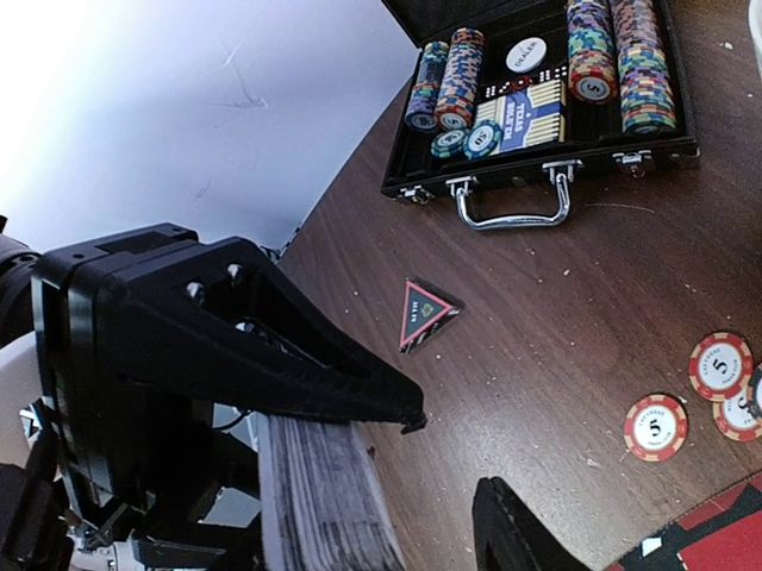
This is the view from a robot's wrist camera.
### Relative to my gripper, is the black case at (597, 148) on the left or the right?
Right, that's it.

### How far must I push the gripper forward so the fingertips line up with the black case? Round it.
Something like 19 cm.

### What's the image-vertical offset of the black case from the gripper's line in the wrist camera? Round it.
Target offset 8 cm up.

